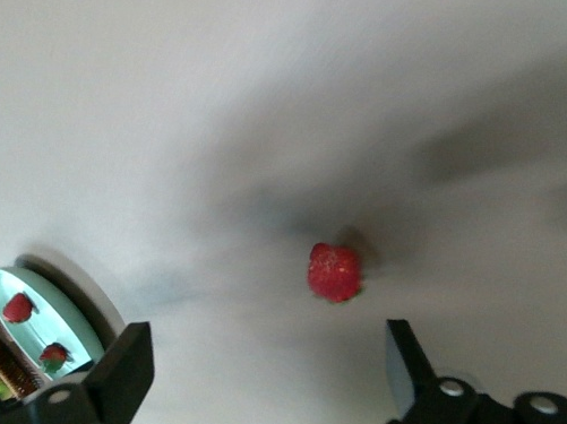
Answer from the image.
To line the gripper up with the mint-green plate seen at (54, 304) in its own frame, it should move 25.1 centimetres left and 12.1 centimetres down.
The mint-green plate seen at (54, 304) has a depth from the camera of 47.3 centimetres.
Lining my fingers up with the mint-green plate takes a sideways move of 25.1 centimetres left.
